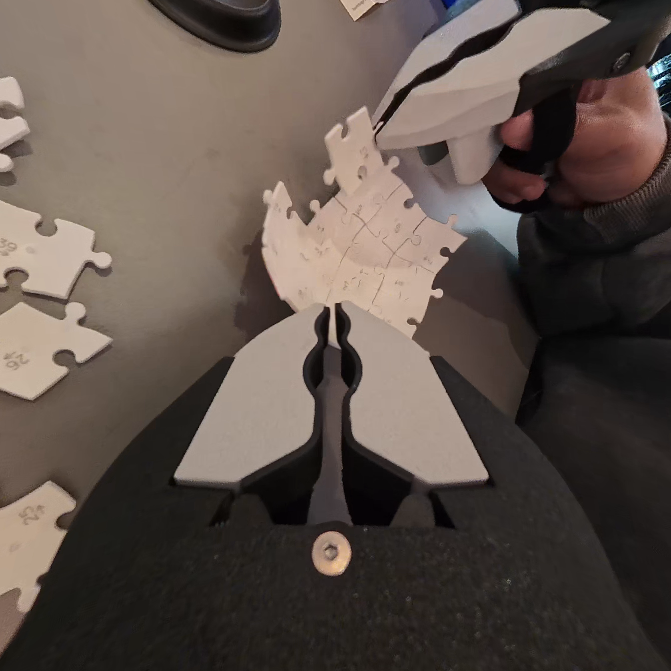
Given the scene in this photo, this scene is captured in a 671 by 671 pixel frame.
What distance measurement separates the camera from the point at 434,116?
0.428 ft

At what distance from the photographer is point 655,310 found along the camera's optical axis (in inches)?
9.47

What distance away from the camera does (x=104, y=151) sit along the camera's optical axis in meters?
0.124

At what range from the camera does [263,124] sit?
0.560 feet

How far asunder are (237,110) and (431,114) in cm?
9.8

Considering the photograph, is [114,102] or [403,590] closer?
[403,590]

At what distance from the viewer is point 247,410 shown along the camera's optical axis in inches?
3.09

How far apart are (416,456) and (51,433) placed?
0.112 m

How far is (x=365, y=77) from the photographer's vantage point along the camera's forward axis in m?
0.229

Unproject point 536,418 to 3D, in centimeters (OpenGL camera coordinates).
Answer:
(16.3, -6.7, -26.0)

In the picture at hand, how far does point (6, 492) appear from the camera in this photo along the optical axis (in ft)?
0.311

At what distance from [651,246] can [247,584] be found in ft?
0.954

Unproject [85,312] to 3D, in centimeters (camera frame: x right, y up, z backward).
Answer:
(-8.7, 0.8, -11.3)

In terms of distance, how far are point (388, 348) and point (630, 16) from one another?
154 mm

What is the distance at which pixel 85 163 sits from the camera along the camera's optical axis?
0.120 meters

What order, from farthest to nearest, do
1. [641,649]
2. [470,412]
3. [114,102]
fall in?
[114,102] > [470,412] > [641,649]

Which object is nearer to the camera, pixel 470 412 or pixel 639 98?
pixel 470 412

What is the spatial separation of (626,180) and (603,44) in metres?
0.095

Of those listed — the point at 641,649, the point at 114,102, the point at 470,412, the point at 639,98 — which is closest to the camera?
the point at 641,649

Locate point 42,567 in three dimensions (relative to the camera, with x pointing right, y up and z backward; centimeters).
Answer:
(-8.5, -6.7, -9.5)

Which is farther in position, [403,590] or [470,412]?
[470,412]

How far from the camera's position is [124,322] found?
0.391ft

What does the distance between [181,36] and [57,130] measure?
8.1 centimetres
